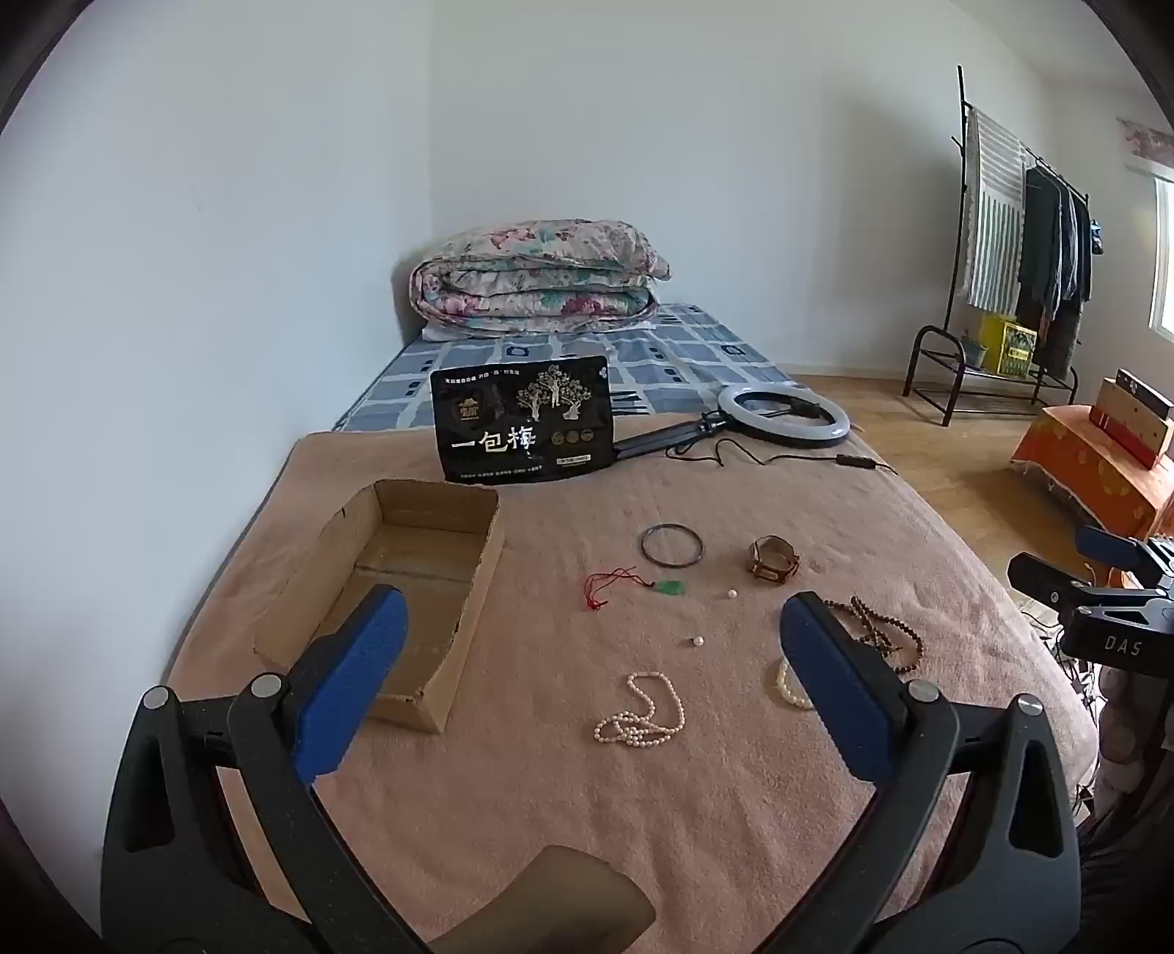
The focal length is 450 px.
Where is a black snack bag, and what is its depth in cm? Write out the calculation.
Position in the image: (524, 420)
Endpoints: (436, 430), (611, 414)
Apparent size = √((611 - 436)² + (430 - 414)²) = 176 px
Real size ≈ 23.4 cm
Depth = focal length × real size / apparent size = 450 × 23.4 / 176 = 59.8 cm
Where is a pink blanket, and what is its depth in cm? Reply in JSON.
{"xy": [587, 807], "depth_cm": 24.9}
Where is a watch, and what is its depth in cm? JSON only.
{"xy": [772, 559], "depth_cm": 46.0}
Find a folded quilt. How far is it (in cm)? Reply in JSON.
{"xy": [539, 275], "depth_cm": 119.5}
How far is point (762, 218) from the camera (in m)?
1.57
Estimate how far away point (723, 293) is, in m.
1.74
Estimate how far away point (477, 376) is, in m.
0.56
